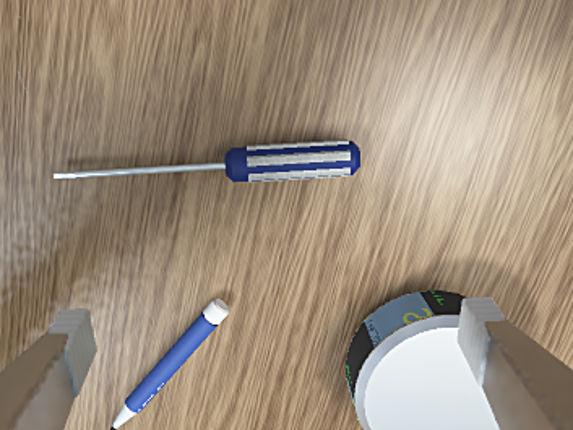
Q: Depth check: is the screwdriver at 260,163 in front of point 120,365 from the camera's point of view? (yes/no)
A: yes
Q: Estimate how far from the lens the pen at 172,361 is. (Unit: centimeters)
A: Approximately 28.6 centimeters.
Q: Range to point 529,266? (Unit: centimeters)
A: 29.4 centimeters.
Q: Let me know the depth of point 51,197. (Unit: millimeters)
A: Estimated at 266 millimeters.
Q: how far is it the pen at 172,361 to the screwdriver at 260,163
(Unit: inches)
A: My estimate is 4.5 inches.
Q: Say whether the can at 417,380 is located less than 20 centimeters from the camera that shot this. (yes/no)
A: no
